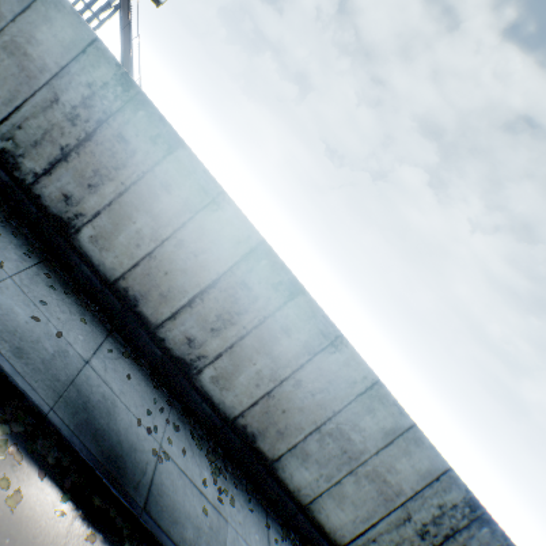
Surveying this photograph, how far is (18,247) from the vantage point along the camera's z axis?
291 inches

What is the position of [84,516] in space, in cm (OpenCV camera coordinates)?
(-234, 293, 565)

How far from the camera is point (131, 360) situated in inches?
334

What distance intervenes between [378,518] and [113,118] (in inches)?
383

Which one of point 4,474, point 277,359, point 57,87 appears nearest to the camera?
point 4,474

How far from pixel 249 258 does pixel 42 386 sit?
13.5 feet

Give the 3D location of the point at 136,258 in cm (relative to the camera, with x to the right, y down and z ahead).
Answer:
(-270, -31, 833)

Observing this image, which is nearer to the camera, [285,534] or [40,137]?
[40,137]

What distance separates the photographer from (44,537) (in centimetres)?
499

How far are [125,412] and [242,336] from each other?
2.59m

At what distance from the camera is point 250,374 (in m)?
9.10

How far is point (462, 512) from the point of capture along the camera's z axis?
33.5 ft

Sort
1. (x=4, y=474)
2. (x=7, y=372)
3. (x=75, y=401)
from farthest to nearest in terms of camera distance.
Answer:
(x=75, y=401), (x=7, y=372), (x=4, y=474)

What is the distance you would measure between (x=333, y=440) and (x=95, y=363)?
5073 millimetres

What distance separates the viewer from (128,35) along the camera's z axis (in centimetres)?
1633

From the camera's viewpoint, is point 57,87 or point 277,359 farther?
point 277,359

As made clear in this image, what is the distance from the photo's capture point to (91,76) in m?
7.40

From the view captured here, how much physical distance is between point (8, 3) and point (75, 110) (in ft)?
7.39

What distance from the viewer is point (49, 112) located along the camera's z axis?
750 cm

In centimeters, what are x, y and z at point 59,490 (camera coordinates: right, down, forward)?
(-263, 259, 551)

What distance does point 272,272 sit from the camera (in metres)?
8.61

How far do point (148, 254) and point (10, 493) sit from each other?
4413 mm

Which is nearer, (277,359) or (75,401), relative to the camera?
(75,401)
